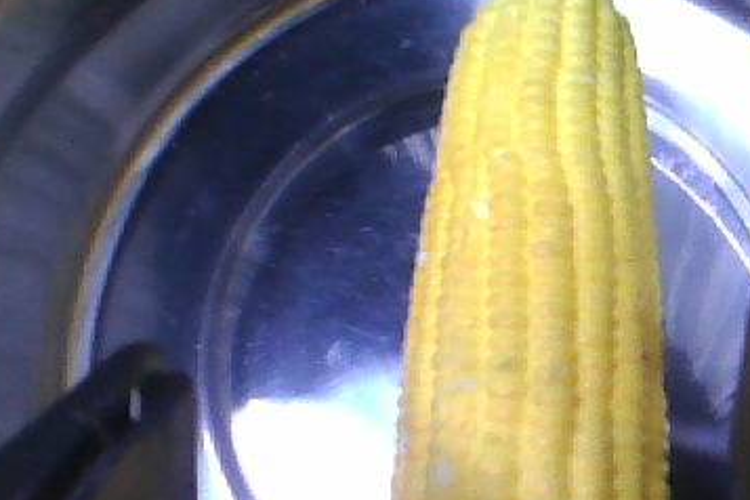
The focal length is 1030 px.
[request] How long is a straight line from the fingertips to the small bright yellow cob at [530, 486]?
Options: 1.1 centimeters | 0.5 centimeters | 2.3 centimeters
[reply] 2.3 centimeters
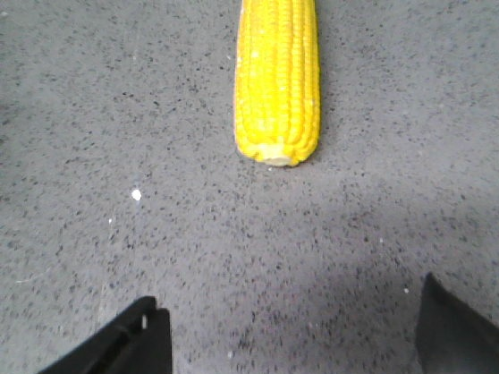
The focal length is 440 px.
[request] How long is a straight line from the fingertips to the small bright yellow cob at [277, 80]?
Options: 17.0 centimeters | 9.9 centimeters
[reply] 17.0 centimeters
